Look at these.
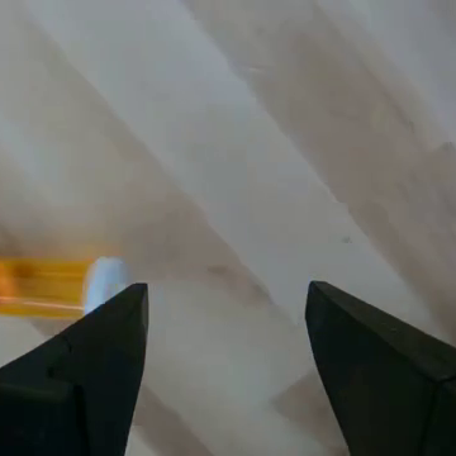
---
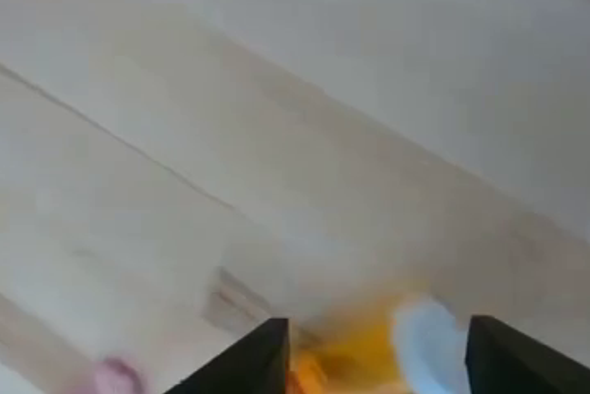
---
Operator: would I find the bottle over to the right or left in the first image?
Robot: left
